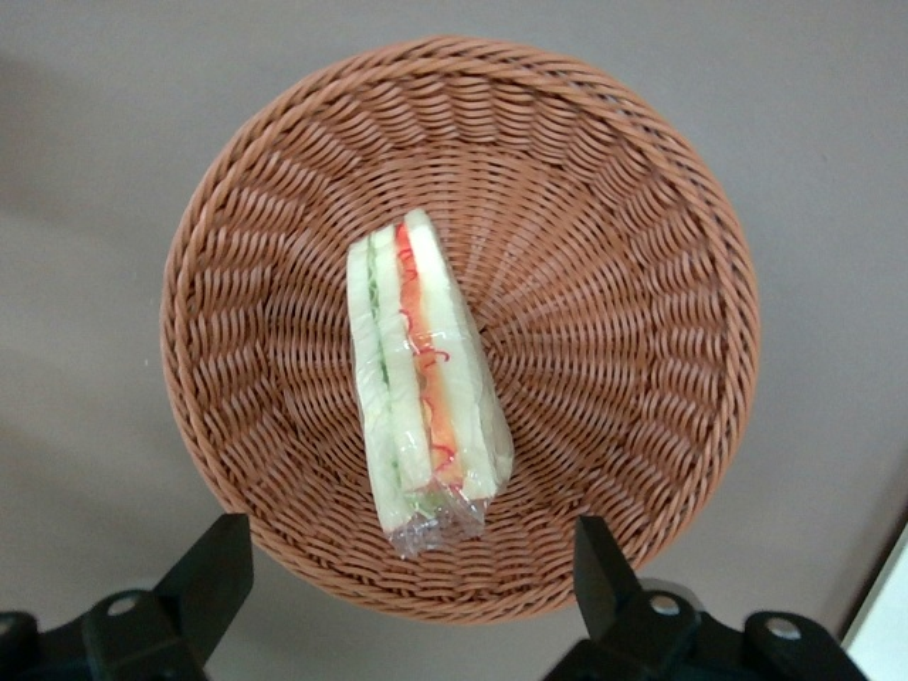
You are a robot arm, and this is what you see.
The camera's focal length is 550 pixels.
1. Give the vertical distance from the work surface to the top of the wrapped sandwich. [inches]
5.2 inches
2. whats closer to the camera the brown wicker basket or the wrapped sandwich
The wrapped sandwich
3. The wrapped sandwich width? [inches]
2.2 inches
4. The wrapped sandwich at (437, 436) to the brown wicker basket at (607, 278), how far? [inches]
5.5 inches
